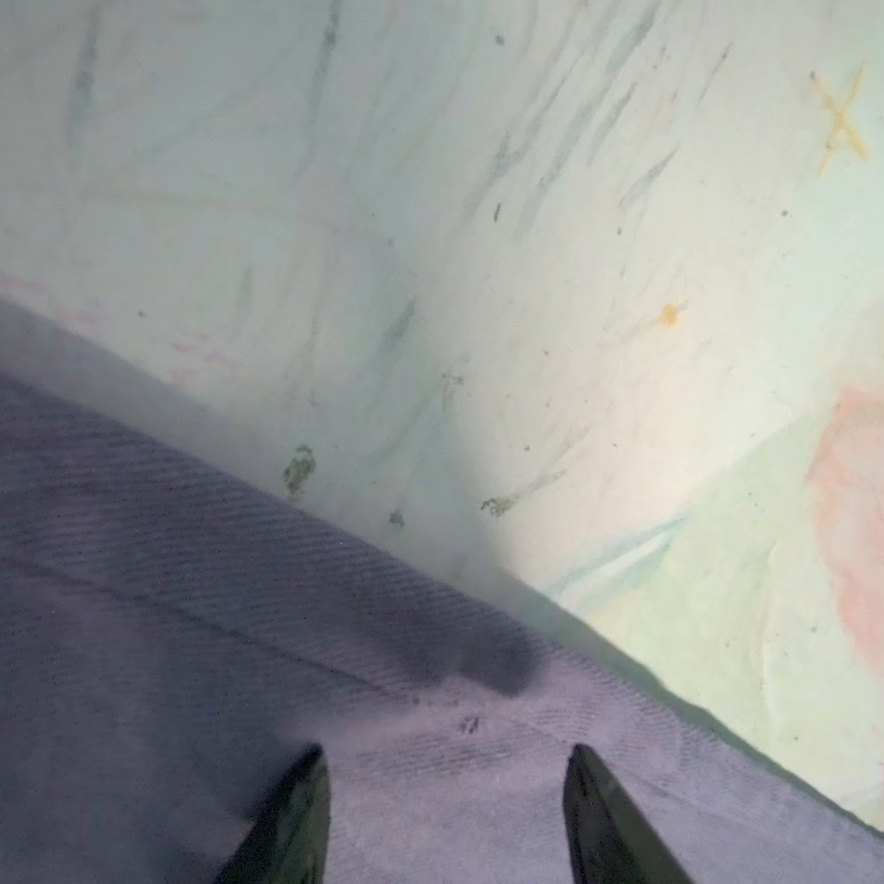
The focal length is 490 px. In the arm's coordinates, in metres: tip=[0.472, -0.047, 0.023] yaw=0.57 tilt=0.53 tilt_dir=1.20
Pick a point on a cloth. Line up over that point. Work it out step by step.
Cloth: pixel (68, 636)
Going straight down, the gripper lands at: (423, 736)
Gap right in the image ~ -0.057 m
Gap up in the image ~ 0.031 m
Image right, in the arm's axes = (cos(yaw), sin(yaw)) = (cos(0.57), sin(0.57)) = (0.842, 0.540)
Image up, in the arm's axes = (-sin(yaw), cos(yaw)) = (-0.540, 0.842)
Move = gap right * image right + gap up * image up = -0.057 * (0.842, 0.540) + 0.031 * (-0.540, 0.842) = (-0.065, -0.005) m
Goal = tip + move = (0.472, -0.047) + (-0.065, -0.005) = (0.407, -0.052) m
Distance to move = sqrt((-0.065)**2 + (-0.005)**2) = 0.065 m
Lined up to begin with (within 0.02 m)? 0.065 >= 0.02, so no
